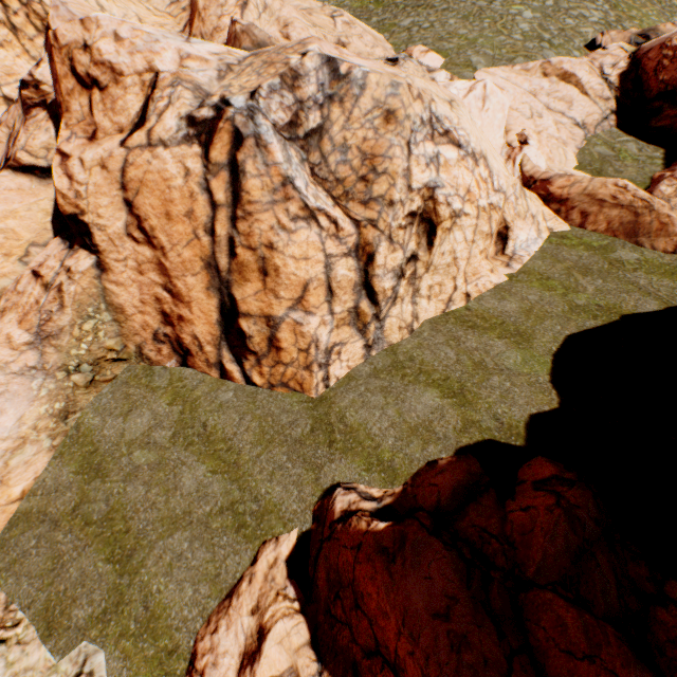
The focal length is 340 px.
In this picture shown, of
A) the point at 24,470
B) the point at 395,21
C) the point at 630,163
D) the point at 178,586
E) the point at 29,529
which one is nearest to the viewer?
the point at 178,586

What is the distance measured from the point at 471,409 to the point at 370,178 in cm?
712

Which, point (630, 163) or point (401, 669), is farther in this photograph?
point (630, 163)

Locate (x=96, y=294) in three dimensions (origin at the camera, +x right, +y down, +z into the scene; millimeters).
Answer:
(-7721, -1402, 10812)

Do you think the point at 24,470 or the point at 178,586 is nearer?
the point at 178,586

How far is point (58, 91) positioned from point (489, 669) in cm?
1837

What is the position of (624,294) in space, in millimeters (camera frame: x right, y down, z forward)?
(9886, -1517, 11695)

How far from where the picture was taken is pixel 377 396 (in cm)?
1027

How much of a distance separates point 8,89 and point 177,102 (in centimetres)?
1630

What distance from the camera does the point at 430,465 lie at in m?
8.73

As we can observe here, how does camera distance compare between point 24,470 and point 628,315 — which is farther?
point 628,315

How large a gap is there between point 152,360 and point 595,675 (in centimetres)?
1327

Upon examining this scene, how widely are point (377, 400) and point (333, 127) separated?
314 inches

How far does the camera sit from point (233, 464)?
31.2ft

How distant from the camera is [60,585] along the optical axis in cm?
811

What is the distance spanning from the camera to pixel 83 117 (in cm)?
1068

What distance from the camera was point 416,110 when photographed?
9.38m

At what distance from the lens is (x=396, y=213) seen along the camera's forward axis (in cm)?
959

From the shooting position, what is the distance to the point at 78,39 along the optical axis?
9.98 m

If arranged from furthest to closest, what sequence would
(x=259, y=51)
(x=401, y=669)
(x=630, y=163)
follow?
(x=630, y=163)
(x=259, y=51)
(x=401, y=669)

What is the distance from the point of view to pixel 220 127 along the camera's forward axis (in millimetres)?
8852

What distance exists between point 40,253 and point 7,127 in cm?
678

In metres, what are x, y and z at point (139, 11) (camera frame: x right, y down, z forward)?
(-12.06, -19.80, 20.47)
